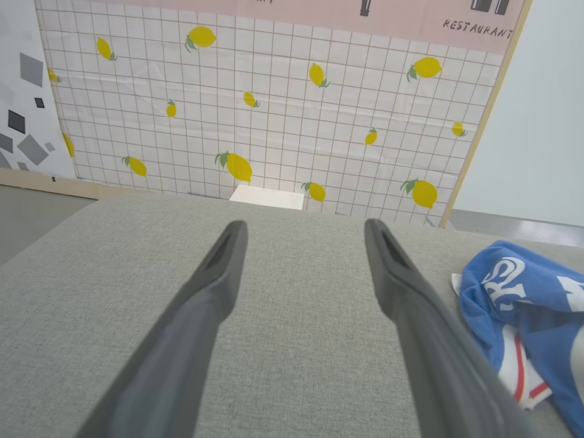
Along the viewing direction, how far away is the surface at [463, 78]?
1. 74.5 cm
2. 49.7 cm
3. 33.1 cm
1.

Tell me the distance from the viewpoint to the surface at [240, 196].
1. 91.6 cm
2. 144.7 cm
1.

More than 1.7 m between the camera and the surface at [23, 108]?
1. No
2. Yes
1.

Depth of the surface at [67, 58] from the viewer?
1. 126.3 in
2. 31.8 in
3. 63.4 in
2.

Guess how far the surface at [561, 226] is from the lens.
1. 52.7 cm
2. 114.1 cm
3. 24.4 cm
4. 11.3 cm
2.

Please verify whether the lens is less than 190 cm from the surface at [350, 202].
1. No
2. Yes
2.

